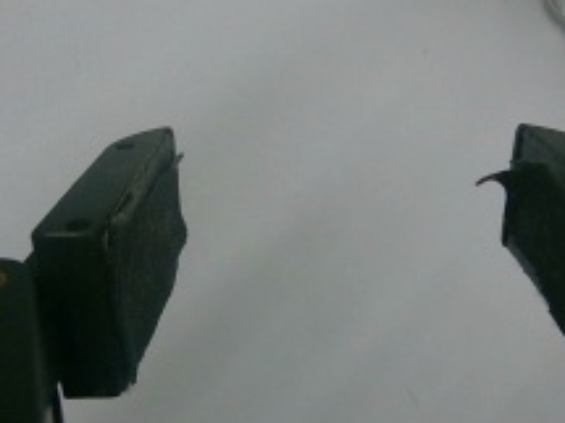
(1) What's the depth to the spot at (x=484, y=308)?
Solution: Approx. 21.3 cm
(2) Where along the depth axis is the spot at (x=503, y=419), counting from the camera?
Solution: Approx. 20.1 cm
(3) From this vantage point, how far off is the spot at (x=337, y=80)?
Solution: Approx. 24.2 cm
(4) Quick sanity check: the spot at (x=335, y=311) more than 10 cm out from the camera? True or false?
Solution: True
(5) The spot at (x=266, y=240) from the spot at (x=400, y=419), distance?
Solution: Approx. 7.9 cm
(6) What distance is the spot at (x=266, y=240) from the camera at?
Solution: Approx. 21.7 cm
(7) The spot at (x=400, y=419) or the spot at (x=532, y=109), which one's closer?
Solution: The spot at (x=400, y=419)
